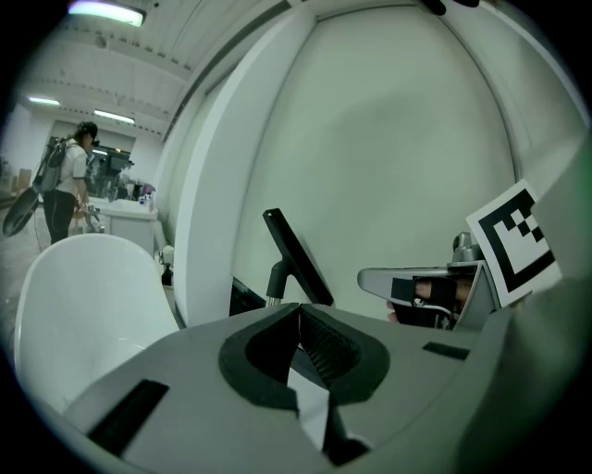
Input: Can you tell how far the spot at 255,137 is from the camera?
Output: 477 millimetres
Input: Is the spot at 295,239 further back in the scene than the spot at 228,127? Answer yes or no.
Output: no
Input: Estimate the real-world distance between the spot at 265,268 and the spot at 255,137.
Output: 499 millimetres
Input: Along the viewing direction, how far away is the spot at 242,277?
Output: 496 millimetres
Input: please estimate depth for the spot at 306,115
Output: 377 millimetres
